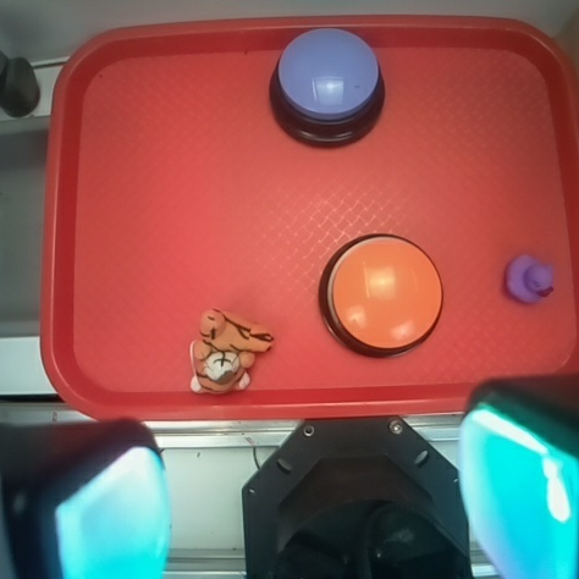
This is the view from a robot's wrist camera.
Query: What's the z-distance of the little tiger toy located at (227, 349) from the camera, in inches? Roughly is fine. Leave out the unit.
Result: 11
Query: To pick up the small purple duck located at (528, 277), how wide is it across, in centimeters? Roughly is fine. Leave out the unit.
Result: 3
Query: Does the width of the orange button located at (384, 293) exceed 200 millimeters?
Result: No
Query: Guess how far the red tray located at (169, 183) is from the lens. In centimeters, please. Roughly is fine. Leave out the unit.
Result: 30
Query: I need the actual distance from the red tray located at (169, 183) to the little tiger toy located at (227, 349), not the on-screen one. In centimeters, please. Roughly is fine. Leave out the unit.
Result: 13
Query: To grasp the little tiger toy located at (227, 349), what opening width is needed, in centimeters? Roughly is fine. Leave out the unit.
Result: 5
